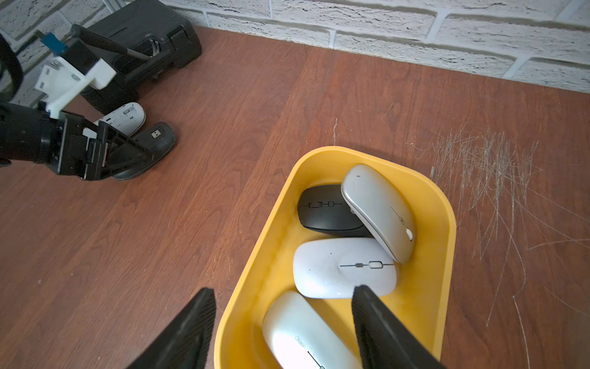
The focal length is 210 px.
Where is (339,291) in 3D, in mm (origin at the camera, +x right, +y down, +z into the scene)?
(57, 107, 214)

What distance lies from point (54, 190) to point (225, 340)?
0.378 meters

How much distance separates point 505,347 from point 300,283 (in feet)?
0.679

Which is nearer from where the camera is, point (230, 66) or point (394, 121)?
point (394, 121)

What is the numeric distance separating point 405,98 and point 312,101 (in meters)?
0.156

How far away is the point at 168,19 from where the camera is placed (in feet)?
1.339

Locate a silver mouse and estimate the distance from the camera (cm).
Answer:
(376, 211), 21.1 cm

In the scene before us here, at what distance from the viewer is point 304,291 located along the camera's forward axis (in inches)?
8.77

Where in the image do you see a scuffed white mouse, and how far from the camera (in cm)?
(341,268), 22.2 cm

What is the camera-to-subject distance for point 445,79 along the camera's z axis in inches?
14.00

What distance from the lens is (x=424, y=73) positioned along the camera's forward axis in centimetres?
36.5

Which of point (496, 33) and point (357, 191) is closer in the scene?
point (357, 191)

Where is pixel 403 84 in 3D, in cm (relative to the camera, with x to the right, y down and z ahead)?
(20.9, -15.8, 36.1)

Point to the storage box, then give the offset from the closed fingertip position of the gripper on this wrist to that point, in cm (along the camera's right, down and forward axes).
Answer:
(447, 224), offset (15.1, -1.4, 9.7)

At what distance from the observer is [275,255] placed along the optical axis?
253mm

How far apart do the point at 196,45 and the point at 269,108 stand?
0.221 m

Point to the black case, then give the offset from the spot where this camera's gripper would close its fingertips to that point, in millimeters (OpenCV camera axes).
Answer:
(140, 31), offset (-278, -319, 303)

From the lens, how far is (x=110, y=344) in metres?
0.240

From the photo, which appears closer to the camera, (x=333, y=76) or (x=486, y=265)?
(x=486, y=265)

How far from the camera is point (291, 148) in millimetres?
326

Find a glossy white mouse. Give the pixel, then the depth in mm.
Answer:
[296, 332], 203 mm

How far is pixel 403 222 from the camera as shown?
0.219 metres
